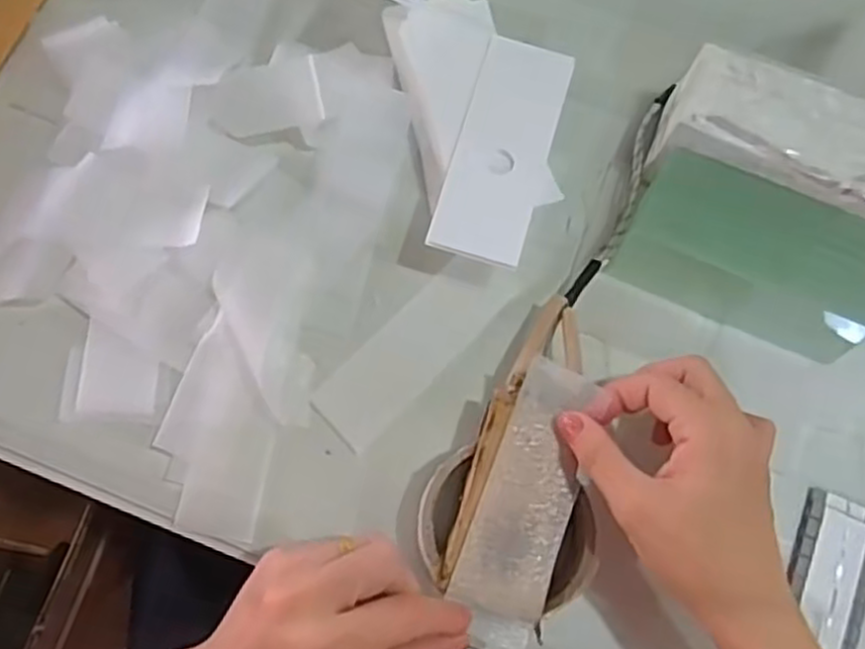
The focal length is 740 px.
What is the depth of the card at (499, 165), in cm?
42.7
